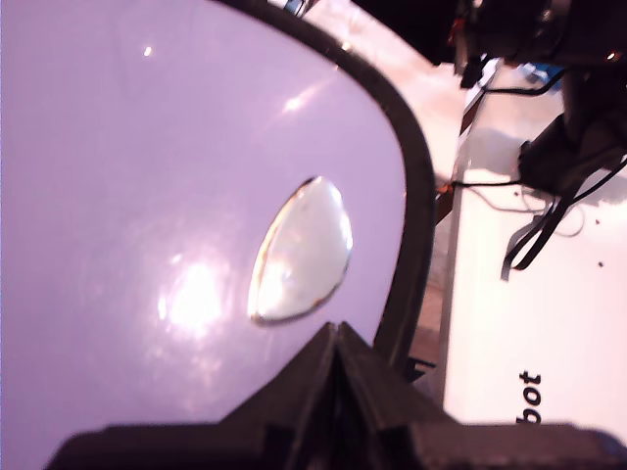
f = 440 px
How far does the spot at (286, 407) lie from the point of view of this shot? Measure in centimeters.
8.5
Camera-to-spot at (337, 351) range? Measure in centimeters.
11.3
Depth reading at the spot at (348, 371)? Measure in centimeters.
10.1
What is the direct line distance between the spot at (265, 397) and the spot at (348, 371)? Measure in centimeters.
2.1
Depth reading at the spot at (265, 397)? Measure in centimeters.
8.9
